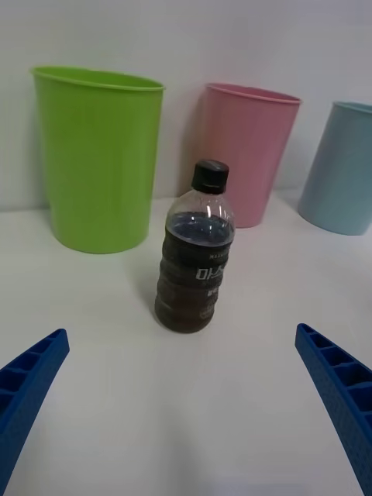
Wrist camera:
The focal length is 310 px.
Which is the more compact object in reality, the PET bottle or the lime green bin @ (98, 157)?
The PET bottle.
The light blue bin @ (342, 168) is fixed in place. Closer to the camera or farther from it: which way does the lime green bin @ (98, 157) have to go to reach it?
Farther.
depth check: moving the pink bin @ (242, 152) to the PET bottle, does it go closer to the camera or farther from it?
Closer.
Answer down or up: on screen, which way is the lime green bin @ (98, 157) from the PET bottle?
Up.
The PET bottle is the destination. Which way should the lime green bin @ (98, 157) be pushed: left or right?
Right.
